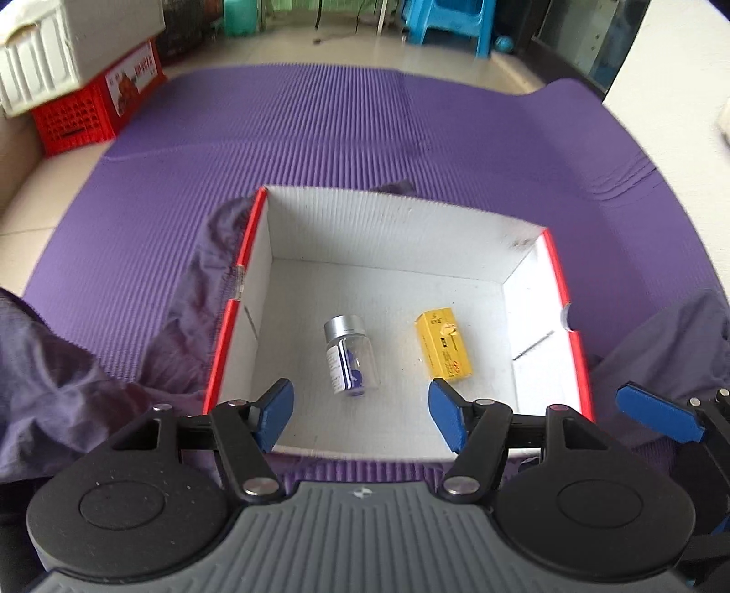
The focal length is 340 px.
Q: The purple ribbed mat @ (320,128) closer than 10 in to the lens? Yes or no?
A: No.
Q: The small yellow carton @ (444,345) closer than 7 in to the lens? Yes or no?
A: No.
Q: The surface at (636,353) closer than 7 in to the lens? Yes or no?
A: No.
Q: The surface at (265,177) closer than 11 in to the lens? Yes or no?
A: No.
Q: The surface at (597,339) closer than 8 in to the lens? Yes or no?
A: No.
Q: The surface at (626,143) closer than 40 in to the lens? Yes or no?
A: Yes.
